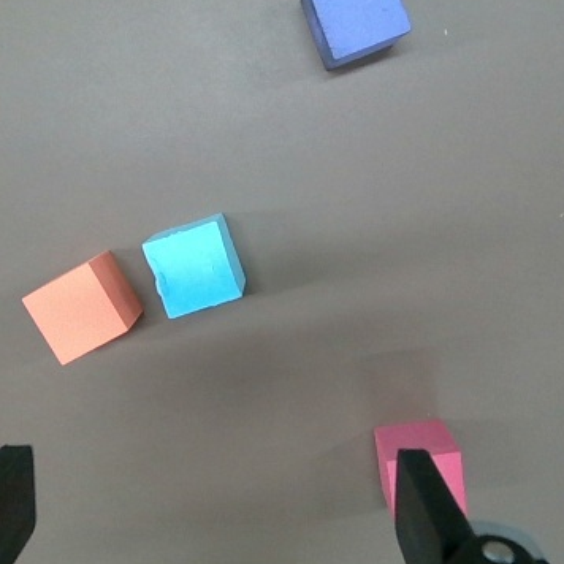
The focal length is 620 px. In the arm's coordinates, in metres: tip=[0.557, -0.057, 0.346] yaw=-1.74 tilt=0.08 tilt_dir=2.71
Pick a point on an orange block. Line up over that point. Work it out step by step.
Orange block: at (83, 304)
Going straight down, the gripper lands at: (253, 233)
Error right in the image ≈ -0.126 m
Error up in the image ≈ -0.040 m
Image right, in the arm's axes = (cos(yaw), sin(yaw)) = (cos(-1.74), sin(-1.74)) = (-0.168, -0.986)
Image up, in the arm's axes = (-sin(yaw), cos(yaw)) = (0.986, -0.168)
Move = error right × image right + error up × image up = -0.126 × (-0.168, -0.986) + (-0.040) × (0.986, -0.168) = (-0.018, 0.131) m
New position = tip + move = (0.557, -0.057) + (-0.018, 0.131) = (0.539, 0.074) m
Distance to move = √((-0.018)² + 0.131²) = 0.132 m
Already lined up (within 0.02 m)? 0.132 ≥ 0.02, so no
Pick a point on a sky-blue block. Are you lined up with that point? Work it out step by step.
Sky-blue block: at (194, 268)
Going straight down, the gripper lands at: (253, 233)
Error right in the image ≈ -0.042 m
Error up in the image ≈ -0.013 m
Image right, in the arm's axes = (cos(yaw), sin(yaw)) = (cos(-1.74), sin(-1.74)) = (-0.168, -0.986)
Image up, in the arm's axes = (-sin(yaw), cos(yaw)) = (0.986, -0.168)
Move = error right × image right + error up × image up = -0.042 × (-0.168, -0.986) + (-0.013) × (0.986, -0.168) = (-0.006, 0.044) m
New position = tip + move = (0.557, -0.057) + (-0.006, 0.044) = (0.551, -0.013) m
Distance to move = √((-0.006)² + 0.044²) = 0.044 m
Lined up (within 0.02 m)? 0.044 ≥ 0.02, so no
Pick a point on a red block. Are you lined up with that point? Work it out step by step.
Red block: at (414, 436)
Going straight down, the gripper lands at: (253, 233)
Error right in the image ≈ 0.130 m
Error up in the image ≈ -0.167 m
Image right, in the arm's axes = (cos(yaw), sin(yaw)) = (cos(-1.74), sin(-1.74)) = (-0.168, -0.986)
Image up, in the arm's axes = (-sin(yaw), cos(yaw)) = (0.986, -0.168)
Move = error right × image right + error up × image up = 0.130 × (-0.168, -0.986) + (-0.167) × (0.986, -0.168) = (-0.187, -0.100) m
New position = tip + move = (0.557, -0.057) + (-0.187, -0.100) = (0.370, -0.157) m
Distance to move = √((-0.187)² + (-0.100)²) = 0.212 m
Lined up (within 0.02 m)? 0.212 ≥ 0.02, so no
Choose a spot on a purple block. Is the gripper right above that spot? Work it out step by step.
Purple block: at (357, 8)
Going straight down, the gripper lands at: (253, 233)
Error right in the image ≈ 0.078 m
Error up in the image ≈ 0.168 m
Image right, in the arm's axes = (cos(yaw), sin(yaw)) = (cos(-1.74), sin(-1.74)) = (-0.168, -0.986)
Image up, in the arm's axes = (-sin(yaw), cos(yaw)) = (0.986, -0.168)
Move = error right × image right + error up × image up = 0.078 × (-0.168, -0.986) + 0.168 × (0.986, -0.168) = (0.153, -0.105) m
New position = tip + move = (0.557, -0.057) + (0.153, -0.105) = (0.710, -0.162) m
Distance to move = √(0.153² + (-0.105)²) = 0.186 m
Lined up (within 0.02 m)? 0.186 ≥ 0.02, so no
